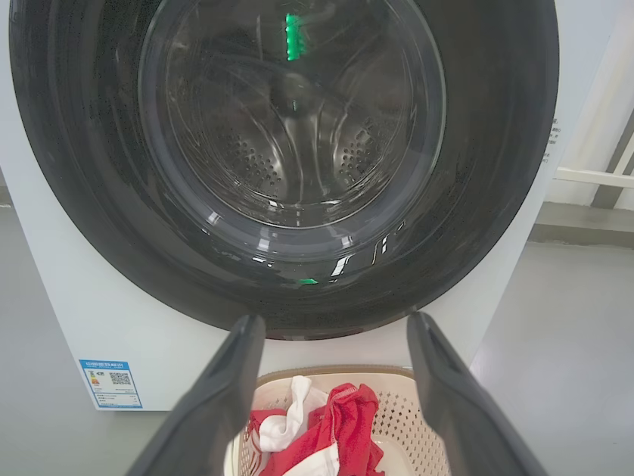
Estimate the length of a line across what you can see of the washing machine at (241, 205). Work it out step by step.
True size ~ 57.9 cm
Endpoints: (14, 205), (539, 205)
Size in pixels = 539 - 14 = 525 px
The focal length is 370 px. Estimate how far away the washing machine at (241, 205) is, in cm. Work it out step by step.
Distance from the camera = focal length * true size / size in pixels = 370 * 57.9 / 525 = 40.8 cm
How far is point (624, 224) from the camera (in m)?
1.352
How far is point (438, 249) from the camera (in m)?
0.409
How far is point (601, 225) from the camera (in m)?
1.327
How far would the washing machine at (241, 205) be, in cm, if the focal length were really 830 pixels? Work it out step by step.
Distance from the camera = focal length * true size / size in pixels = 830 * 57.9 / 525 = 91.5 cm
